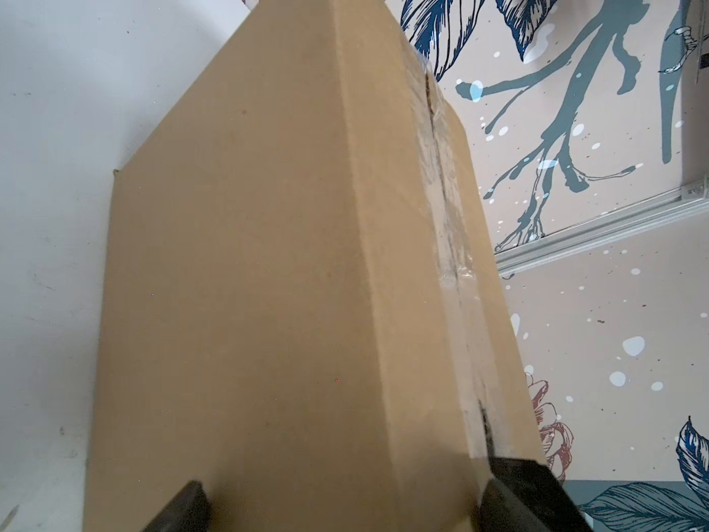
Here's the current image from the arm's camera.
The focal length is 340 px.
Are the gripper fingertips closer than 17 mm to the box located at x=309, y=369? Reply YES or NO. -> NO.
